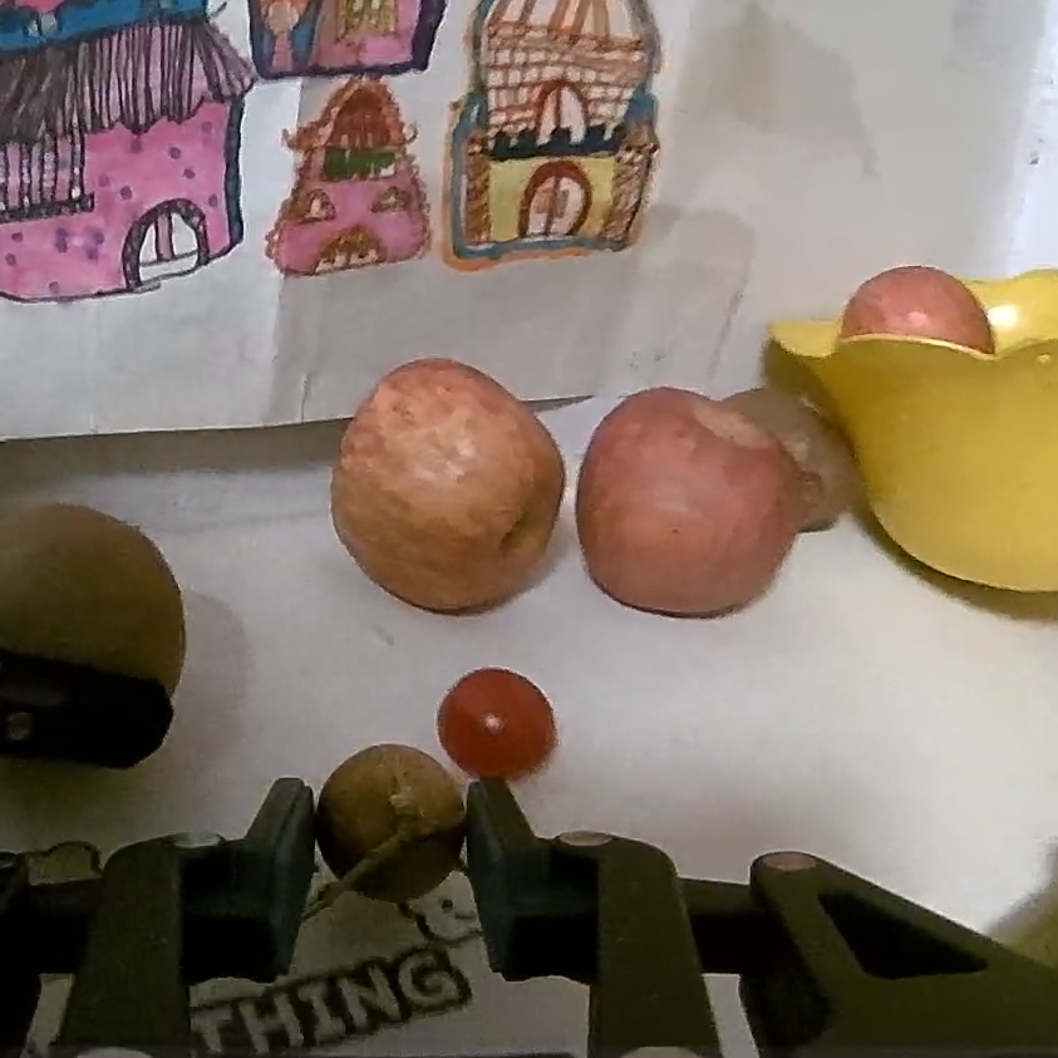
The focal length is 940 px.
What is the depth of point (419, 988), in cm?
15.9
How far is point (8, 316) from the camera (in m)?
0.23
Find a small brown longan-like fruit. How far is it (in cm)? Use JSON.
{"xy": [390, 831], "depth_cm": 13.3}
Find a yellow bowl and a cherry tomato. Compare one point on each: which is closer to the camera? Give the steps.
Yellow bowl: pixel (1056, 466), depth ≈ 22.3 cm
Cherry tomato: pixel (497, 721), depth ≈ 19.7 cm
Compare the depths: 19.7 < 22.3
Answer: cherry tomato
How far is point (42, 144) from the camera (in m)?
0.21
